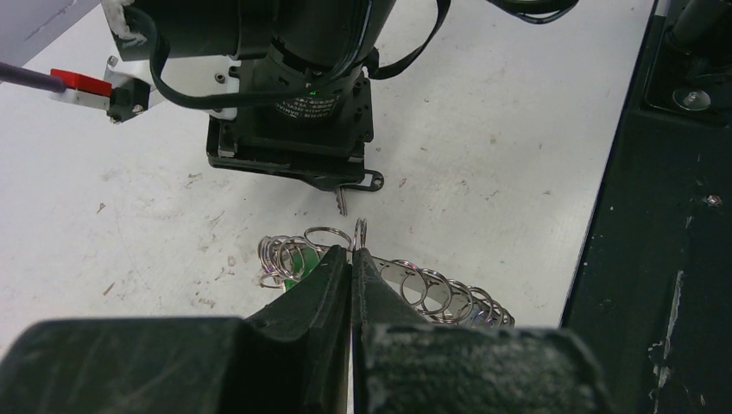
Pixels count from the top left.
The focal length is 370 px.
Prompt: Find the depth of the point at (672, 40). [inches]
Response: ~14.4 in

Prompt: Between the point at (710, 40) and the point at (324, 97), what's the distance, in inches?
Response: ~15.0 in

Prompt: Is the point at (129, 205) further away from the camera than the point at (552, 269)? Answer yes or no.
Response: yes

